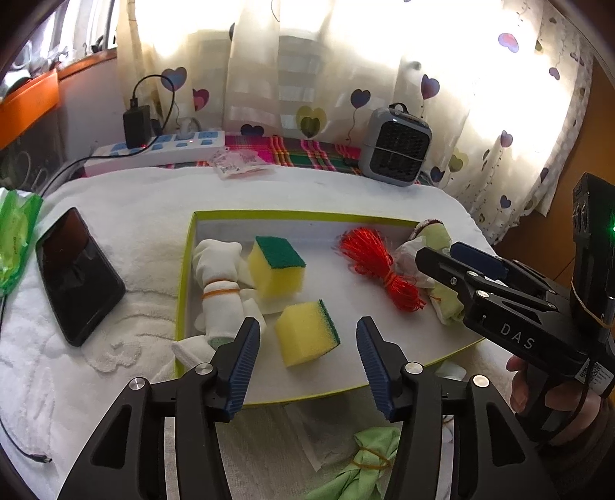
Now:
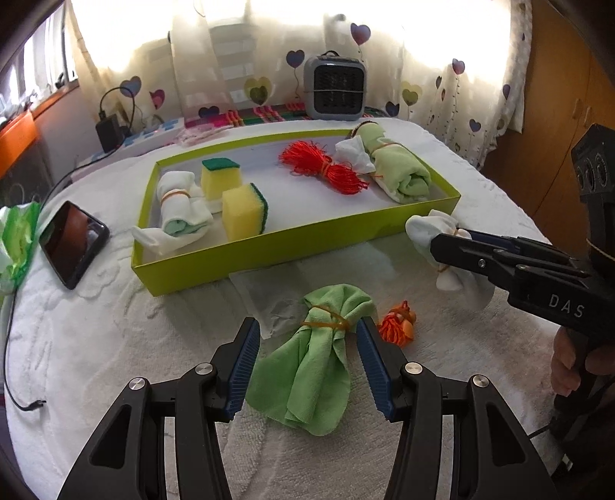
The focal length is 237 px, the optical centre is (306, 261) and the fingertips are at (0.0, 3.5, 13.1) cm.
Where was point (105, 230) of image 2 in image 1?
[120, 284]
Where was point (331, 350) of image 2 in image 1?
[374, 488]
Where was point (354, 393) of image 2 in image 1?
out of view
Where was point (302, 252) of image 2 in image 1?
[358, 384]
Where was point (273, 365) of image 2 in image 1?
[321, 496]
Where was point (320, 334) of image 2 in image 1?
[368, 475]
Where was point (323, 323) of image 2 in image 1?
[373, 466]
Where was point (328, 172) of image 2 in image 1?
[392, 285]
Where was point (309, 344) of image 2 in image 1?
[355, 479]
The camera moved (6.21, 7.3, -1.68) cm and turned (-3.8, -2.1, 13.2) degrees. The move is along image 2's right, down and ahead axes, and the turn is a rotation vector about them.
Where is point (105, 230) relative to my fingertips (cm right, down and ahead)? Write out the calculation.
In image 1: (120, 284)
Lens distortion: too large to triangulate
Estimated depth ≈ 16.8 cm
Right of the camera ≈ -19.8 cm
Down from the camera ≈ -3.1 cm
From the fingertips = (right, down, depth) − fingertips = (-19.8, -3.1, 16.8) − (0.0, 3.5, 13.1) = (-19.8, -6.6, 3.7) cm
Would the fingertips close on that exact spot? no
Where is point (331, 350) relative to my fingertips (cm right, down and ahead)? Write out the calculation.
In image 1: (374, 488)
Lens distortion: too large to triangulate
Estimated depth ≈ 11.6 cm
Right of the camera ≈ 1.2 cm
Down from the camera ≈ 4.6 cm
From the fingertips = (right, down, depth) − fingertips = (1.2, 4.6, 11.6) − (0.0, 3.5, 13.1) = (1.2, 1.1, -1.5) cm
Would the fingertips close on that exact spot? yes
